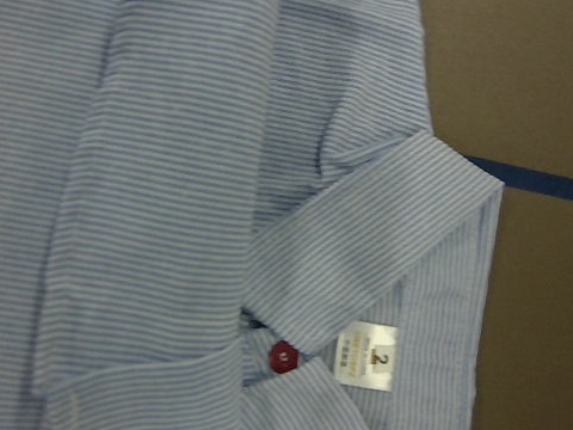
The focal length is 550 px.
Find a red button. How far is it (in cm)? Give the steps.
Pixel: (283, 356)
Endpoints: (283, 341), (283, 373)
Apparent size = 373 − 341 = 32 px
True size ≈ 1.2 cm
Distance = focal length × true size ÷ apparent size = 550 × 1.2 ÷ 32 = 20.6 cm
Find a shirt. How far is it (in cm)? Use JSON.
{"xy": [185, 145], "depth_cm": 20.6}
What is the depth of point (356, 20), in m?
0.234
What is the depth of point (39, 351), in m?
0.193
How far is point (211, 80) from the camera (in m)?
0.208
